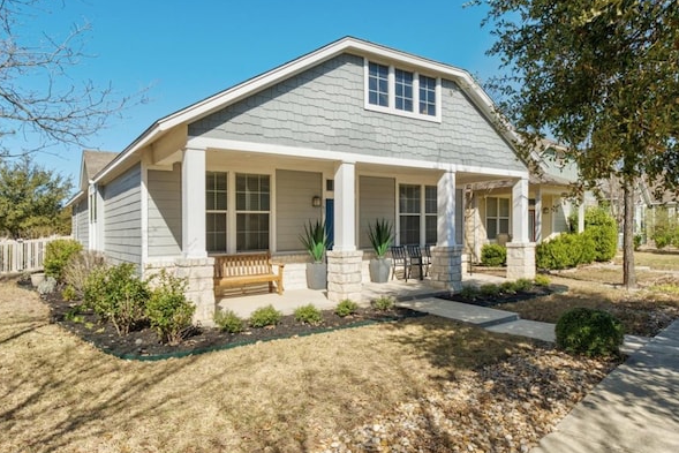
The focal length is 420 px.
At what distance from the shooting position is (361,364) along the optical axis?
196 inches

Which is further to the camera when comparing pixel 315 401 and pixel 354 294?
pixel 354 294

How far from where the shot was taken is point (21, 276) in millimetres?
15148

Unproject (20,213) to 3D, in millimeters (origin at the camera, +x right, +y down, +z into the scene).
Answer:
(-17525, -696, 22664)

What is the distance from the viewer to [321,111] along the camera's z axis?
8129 mm

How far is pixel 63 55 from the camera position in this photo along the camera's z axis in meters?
5.45

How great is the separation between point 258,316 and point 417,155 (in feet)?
17.4

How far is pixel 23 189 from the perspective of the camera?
76.5 ft

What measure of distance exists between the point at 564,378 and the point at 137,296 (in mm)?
5820

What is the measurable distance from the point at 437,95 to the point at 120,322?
26.8 ft

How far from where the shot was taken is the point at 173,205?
28.5 feet

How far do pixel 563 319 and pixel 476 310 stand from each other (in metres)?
2.38

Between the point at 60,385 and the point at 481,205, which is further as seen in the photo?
the point at 481,205

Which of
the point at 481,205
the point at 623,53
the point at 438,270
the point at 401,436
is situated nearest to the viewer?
the point at 401,436

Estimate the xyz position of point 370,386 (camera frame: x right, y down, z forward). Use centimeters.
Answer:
(32, 165, 428)

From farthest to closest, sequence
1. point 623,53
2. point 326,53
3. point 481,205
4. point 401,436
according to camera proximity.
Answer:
point 481,205
point 326,53
point 623,53
point 401,436

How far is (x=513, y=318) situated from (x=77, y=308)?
27.0 ft

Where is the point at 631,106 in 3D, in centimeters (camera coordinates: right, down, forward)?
(247, -102, 359)

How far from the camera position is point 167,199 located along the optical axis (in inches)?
339

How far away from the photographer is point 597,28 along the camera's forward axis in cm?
385

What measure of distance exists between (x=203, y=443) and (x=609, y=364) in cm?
464

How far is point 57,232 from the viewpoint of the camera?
2707cm

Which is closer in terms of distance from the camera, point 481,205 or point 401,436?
point 401,436
